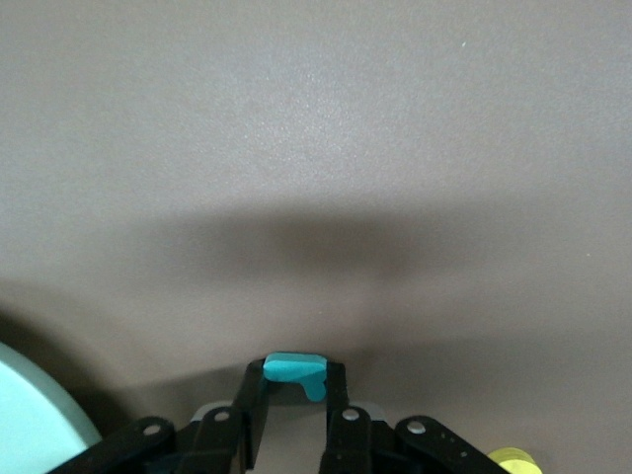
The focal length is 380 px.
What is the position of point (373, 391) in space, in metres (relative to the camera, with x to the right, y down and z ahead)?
(0.023, 0.063, 0.159)

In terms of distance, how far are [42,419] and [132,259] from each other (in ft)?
0.243

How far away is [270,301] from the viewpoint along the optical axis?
0.504 feet

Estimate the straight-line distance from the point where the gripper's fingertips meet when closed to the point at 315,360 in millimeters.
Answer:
22

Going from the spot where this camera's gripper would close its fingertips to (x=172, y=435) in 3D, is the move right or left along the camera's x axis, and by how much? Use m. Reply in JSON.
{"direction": "left", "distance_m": 0.032}

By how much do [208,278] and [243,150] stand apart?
0.171 feet

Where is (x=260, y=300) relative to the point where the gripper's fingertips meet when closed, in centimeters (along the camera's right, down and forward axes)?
(-1.3, -3.8, -1.1)

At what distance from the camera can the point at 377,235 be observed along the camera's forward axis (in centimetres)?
15.0

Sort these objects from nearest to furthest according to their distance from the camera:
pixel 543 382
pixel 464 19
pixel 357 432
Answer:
pixel 357 432 < pixel 464 19 < pixel 543 382

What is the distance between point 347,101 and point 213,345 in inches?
4.31

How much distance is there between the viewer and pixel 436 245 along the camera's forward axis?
150mm

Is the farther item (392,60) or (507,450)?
(507,450)

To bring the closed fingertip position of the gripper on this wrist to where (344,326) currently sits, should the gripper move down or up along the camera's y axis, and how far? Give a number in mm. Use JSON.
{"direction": "up", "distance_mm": 28}

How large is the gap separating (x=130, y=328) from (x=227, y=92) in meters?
0.101

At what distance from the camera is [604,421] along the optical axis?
0.527 ft

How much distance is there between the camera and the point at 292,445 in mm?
163

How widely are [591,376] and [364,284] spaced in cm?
10.3

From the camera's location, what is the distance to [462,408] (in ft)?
0.525

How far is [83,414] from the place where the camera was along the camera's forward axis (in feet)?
0.456

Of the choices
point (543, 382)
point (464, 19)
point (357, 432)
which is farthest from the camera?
point (543, 382)

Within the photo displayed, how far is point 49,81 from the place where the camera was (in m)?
0.142

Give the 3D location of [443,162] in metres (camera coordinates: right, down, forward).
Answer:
(0.047, -0.030, 0.145)

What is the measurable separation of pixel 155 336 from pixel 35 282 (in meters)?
0.052

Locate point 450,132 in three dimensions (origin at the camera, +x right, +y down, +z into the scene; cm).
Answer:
(5.0, -4.1, 14.4)

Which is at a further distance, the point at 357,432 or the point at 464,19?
the point at 464,19

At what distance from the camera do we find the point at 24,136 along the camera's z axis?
14.5 cm

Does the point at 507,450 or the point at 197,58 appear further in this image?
the point at 507,450
